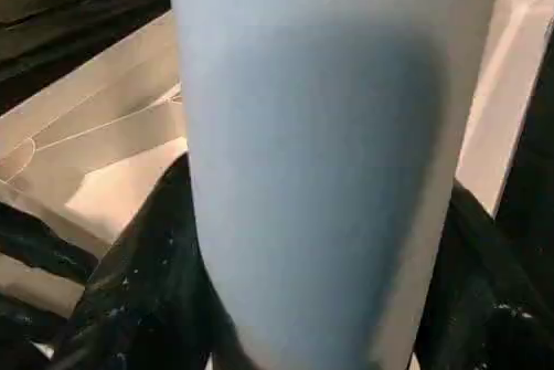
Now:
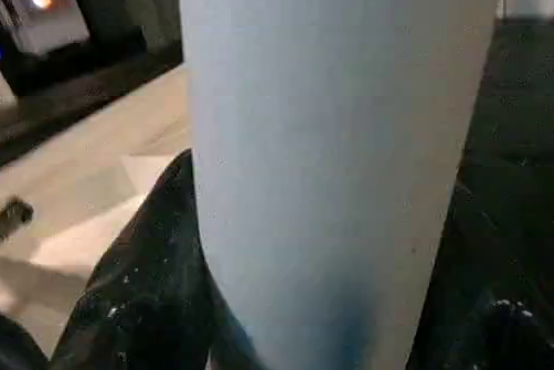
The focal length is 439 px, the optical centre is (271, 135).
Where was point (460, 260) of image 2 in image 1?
on the gripper
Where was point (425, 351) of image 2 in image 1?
on the gripper
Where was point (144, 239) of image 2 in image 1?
on the gripper
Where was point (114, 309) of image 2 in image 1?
on the gripper
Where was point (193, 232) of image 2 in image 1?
on the gripper
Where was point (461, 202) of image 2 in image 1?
on the gripper
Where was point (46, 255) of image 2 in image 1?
[88, 206]
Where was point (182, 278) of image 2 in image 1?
on the gripper
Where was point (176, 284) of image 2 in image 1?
on the gripper
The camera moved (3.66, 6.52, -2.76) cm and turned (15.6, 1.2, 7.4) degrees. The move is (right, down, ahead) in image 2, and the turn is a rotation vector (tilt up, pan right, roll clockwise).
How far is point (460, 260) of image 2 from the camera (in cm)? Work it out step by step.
Match in image 1: it moves with the camera, so can't triangulate
Depth by eye ≈ 6.6 cm
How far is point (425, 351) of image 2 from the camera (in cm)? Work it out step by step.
Match in image 1: it moves with the camera, so can't triangulate
Depth by eye ≈ 7.3 cm
